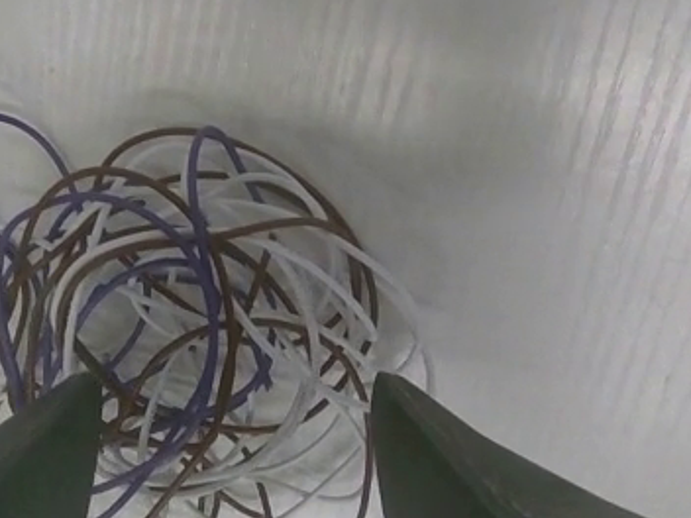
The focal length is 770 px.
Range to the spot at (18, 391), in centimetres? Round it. 19
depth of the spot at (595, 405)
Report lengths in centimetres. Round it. 20
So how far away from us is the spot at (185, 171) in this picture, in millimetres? 189
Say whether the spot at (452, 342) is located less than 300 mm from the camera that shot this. Yes
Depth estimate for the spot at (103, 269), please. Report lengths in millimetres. 189
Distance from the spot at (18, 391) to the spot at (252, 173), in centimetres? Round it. 8
